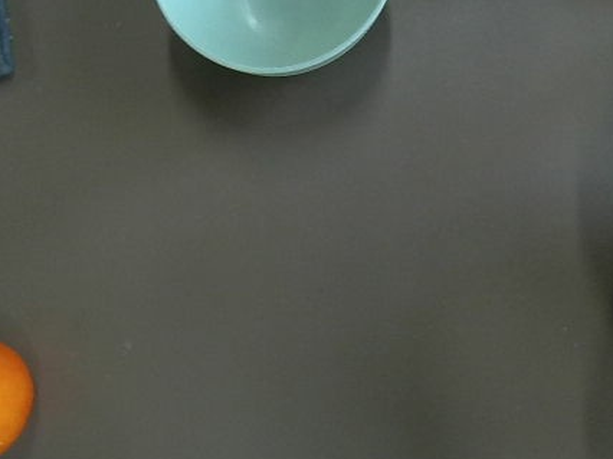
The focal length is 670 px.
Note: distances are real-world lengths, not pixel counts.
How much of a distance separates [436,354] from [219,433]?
138mm

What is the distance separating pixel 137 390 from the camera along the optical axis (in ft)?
1.343

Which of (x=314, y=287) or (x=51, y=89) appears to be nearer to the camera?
(x=314, y=287)

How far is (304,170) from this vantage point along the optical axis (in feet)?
1.311

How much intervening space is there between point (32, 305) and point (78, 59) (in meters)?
0.157

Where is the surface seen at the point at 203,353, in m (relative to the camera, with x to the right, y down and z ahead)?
(-0.062, 0.075, 0.404)

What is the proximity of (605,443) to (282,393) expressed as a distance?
0.606 feet

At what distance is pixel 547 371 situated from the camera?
0.375 meters

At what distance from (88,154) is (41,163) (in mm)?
32

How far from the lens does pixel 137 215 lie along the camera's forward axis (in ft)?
1.356

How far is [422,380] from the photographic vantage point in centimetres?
38.6

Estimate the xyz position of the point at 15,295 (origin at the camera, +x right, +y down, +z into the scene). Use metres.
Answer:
(-0.183, 0.042, 0.423)

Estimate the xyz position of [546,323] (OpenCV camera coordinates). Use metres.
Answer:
(0.136, 0.053, 0.376)

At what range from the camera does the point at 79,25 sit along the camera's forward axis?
0.423 metres

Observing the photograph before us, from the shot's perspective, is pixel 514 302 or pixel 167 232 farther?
pixel 167 232

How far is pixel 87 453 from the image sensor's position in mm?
412

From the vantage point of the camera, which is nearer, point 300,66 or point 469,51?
point 300,66

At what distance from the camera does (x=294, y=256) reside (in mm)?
399

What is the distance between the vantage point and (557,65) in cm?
38.1

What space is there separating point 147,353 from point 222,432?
0.217 ft

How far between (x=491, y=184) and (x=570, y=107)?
6.3cm

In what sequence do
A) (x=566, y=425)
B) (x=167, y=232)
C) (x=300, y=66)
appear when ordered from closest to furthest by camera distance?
(x=300, y=66) → (x=566, y=425) → (x=167, y=232)

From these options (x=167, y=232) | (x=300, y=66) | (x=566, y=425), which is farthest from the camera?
(x=167, y=232)
